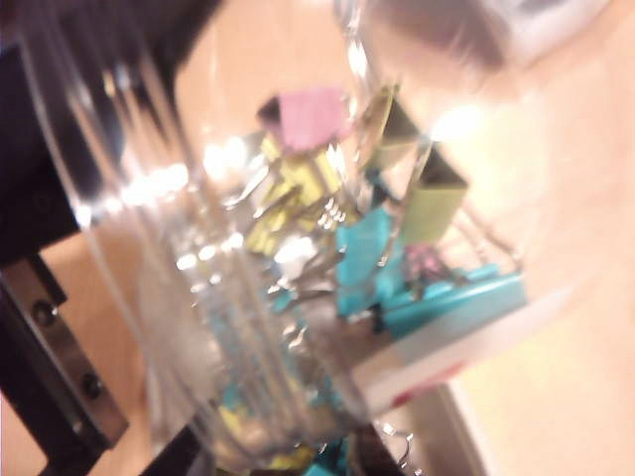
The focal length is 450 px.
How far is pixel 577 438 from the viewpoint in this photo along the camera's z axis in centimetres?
19.3

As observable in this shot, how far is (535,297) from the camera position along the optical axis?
22.6 cm

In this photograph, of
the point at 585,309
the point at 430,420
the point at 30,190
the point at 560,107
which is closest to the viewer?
the point at 30,190

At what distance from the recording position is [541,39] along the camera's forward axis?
0.953ft

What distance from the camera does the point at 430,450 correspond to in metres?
0.19

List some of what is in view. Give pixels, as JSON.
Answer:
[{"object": "clips", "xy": [327, 228]}]

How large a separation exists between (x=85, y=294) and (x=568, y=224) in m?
0.28

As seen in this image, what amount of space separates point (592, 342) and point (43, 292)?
222 mm

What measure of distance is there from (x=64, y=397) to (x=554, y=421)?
0.621 feet

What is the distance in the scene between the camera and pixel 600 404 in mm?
198

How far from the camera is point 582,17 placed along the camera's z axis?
0.31 m

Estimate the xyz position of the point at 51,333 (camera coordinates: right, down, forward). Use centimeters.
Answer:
(-7.0, 2.5, 11.7)

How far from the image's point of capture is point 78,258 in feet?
0.92

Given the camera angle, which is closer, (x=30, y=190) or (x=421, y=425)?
(x=30, y=190)

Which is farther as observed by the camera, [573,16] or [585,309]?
[573,16]

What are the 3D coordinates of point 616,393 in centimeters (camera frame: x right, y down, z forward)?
(12.9, 6.9, 19.9)

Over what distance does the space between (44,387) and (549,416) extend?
193mm

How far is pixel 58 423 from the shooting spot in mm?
114
